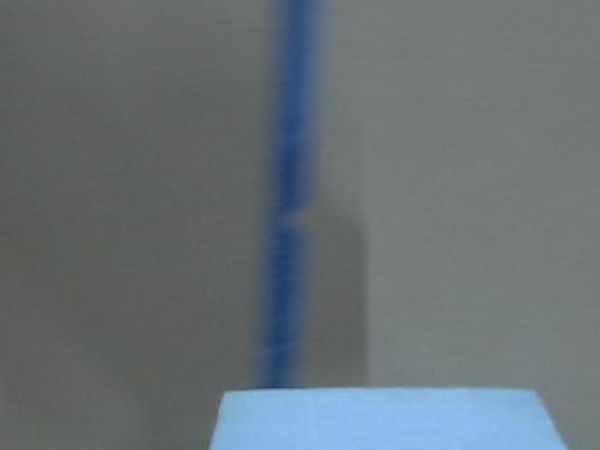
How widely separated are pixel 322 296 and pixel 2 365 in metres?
0.082

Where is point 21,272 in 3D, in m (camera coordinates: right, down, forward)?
(-0.068, 0.012, 0.198)

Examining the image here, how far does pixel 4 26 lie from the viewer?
185 millimetres

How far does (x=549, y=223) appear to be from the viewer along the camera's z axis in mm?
215

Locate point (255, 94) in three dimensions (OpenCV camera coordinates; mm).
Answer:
(-11, -32, 197)

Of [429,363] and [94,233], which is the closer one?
[94,233]

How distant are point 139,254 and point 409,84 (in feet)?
0.266

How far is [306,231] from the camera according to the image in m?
0.206

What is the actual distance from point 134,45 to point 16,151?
0.038 meters

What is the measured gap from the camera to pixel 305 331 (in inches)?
8.34

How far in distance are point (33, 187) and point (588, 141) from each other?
0.144m

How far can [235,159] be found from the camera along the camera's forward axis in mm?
200

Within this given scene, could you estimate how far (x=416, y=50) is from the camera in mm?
200

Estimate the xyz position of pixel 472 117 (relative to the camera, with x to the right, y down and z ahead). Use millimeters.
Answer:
(45, -28, 206)

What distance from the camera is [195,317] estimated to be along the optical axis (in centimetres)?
20.7

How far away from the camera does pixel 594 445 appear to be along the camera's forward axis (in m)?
0.232

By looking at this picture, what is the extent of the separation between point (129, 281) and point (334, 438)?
0.082 m

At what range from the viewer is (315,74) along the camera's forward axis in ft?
0.648

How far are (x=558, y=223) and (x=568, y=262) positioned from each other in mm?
12
